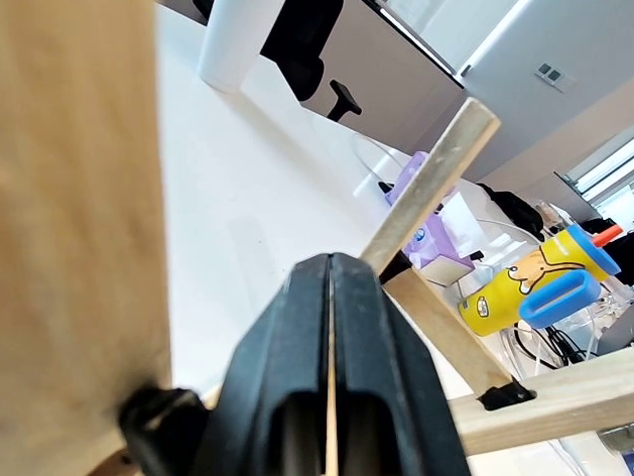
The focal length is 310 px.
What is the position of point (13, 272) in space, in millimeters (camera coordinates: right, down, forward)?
(-46, 5, 47)

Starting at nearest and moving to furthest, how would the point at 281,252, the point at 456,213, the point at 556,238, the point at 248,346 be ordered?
the point at 248,346 < the point at 281,252 < the point at 556,238 < the point at 456,213

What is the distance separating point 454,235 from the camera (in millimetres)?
484

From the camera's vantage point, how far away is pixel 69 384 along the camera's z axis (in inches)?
2.40

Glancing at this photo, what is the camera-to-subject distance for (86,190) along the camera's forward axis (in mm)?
51

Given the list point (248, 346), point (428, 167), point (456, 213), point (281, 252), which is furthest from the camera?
point (456, 213)

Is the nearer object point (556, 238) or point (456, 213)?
point (556, 238)

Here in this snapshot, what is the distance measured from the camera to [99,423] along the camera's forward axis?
0.228 ft

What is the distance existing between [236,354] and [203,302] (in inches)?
7.39

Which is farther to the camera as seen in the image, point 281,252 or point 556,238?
point 556,238

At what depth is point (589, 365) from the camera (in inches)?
6.32

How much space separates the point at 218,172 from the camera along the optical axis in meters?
0.34

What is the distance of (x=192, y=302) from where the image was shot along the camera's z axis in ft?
0.75

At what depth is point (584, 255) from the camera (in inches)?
14.74

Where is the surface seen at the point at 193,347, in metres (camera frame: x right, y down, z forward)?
(-0.085, 0.075, 0.208)

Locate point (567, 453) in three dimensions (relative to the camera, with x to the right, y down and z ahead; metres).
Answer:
(0.323, 0.277, 0.369)

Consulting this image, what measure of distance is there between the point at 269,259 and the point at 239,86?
32.0 centimetres

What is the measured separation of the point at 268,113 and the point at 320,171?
13.0cm

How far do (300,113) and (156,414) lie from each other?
1.894 ft

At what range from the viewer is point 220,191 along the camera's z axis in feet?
1.06

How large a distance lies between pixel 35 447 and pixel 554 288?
47.3 cm

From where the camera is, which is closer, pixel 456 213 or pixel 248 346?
pixel 248 346

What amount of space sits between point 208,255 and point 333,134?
425 mm
